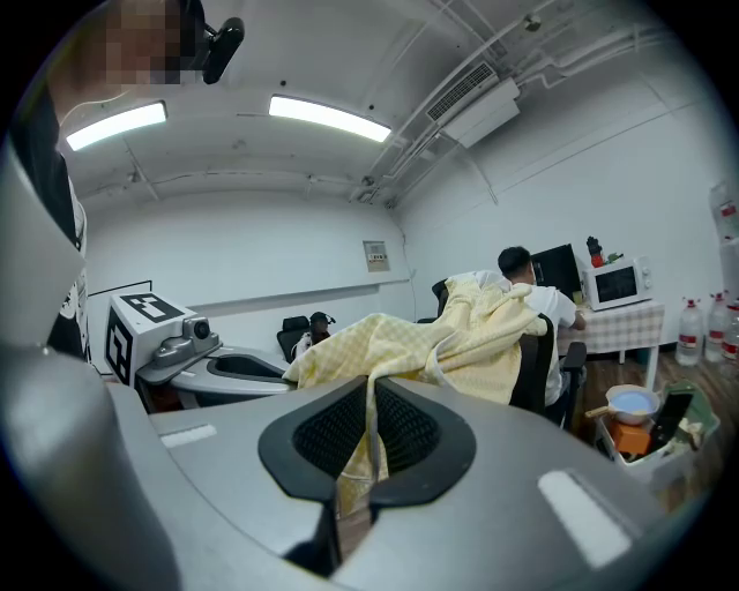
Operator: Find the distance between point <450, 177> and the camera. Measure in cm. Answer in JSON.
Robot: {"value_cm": 226.5}
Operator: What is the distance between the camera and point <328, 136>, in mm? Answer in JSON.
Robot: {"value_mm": 1825}
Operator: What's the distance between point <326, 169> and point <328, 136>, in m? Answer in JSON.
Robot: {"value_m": 0.577}
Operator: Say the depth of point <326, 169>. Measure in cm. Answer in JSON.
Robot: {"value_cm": 237.2}
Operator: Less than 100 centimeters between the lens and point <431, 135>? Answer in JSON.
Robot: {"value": false}
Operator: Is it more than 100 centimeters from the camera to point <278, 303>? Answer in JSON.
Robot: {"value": true}
